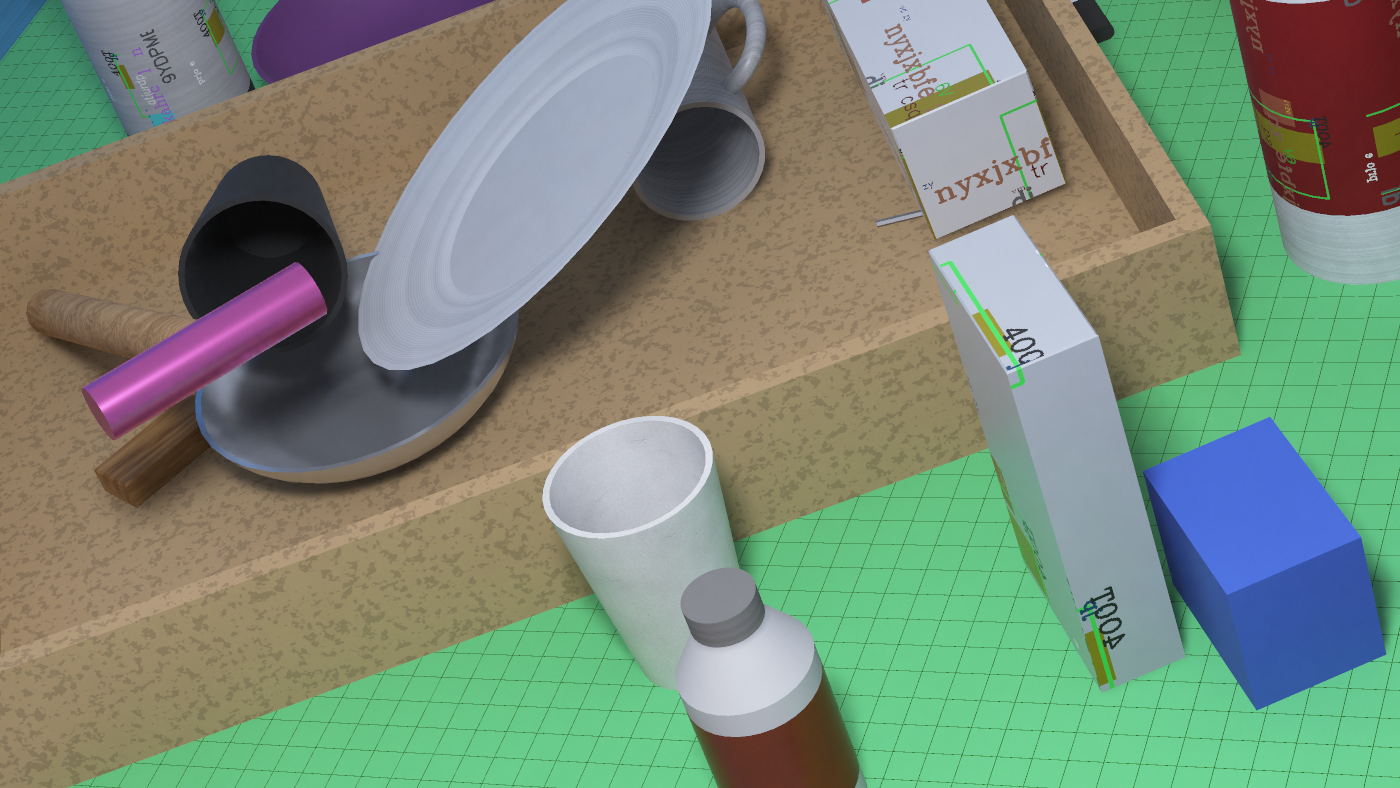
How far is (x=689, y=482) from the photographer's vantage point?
1.331m

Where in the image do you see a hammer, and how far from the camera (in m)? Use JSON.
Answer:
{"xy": [173, 342], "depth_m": 1.369}

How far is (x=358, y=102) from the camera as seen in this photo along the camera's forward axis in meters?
1.681

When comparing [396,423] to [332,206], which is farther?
[332,206]

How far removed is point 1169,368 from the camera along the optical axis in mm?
1397

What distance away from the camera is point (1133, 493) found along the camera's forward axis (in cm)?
121.2

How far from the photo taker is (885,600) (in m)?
1.346

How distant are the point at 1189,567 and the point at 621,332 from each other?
1.267 ft

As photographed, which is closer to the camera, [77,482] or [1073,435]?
[1073,435]

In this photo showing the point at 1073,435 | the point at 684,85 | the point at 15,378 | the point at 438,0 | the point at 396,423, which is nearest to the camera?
the point at 1073,435

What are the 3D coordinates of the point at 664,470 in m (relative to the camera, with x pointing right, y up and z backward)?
(-0.015, -0.033, -1.334)

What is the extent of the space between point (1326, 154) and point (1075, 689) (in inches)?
10.74

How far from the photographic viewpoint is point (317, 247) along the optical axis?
159.0cm

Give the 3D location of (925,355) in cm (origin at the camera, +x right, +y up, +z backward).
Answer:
(9.8, 1.7, -136.4)

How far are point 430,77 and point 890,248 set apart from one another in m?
0.298

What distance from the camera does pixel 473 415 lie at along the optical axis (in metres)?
1.525

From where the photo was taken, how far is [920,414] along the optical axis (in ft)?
4.537

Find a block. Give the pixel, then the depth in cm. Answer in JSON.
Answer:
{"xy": [1265, 562], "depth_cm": 120.5}

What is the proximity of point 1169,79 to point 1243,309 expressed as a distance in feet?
0.634
